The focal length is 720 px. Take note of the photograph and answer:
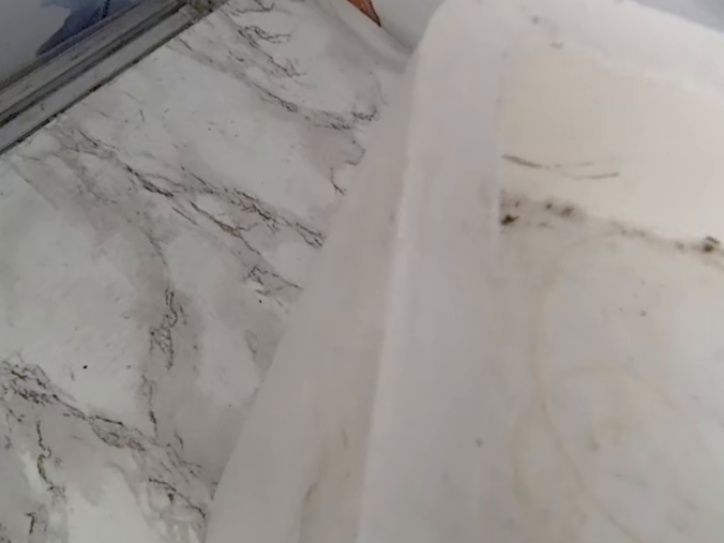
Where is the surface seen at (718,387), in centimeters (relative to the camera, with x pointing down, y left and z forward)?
(2.0, -6.6, 13.5)

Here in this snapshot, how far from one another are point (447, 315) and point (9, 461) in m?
0.284

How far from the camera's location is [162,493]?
1.065 feet

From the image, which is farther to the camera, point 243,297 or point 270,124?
point 270,124

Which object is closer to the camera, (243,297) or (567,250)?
(567,250)

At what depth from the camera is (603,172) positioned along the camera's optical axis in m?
0.132

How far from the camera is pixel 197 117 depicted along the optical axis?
42.2 centimetres

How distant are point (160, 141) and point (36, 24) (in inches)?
4.70

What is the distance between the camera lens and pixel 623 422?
127 millimetres

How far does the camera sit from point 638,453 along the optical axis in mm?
125

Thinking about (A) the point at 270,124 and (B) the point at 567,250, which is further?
(A) the point at 270,124

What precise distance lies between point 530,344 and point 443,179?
0.139ft

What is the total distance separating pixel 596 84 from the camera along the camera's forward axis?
0.118 metres

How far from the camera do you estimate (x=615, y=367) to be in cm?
13.1

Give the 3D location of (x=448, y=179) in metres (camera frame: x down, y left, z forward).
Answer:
(-0.012, -0.012, 0.099)

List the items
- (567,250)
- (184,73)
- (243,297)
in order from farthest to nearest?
1. (184,73)
2. (243,297)
3. (567,250)

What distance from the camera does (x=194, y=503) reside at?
0.326m

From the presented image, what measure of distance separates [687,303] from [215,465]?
249 mm

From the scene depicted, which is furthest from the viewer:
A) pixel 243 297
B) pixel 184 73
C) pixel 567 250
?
pixel 184 73

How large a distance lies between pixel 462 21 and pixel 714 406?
0.262 feet

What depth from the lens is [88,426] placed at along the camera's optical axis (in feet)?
1.074

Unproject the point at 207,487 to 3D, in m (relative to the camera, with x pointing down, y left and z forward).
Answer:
(0.092, 0.070, 0.331)

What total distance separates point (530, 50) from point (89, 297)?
0.958 ft
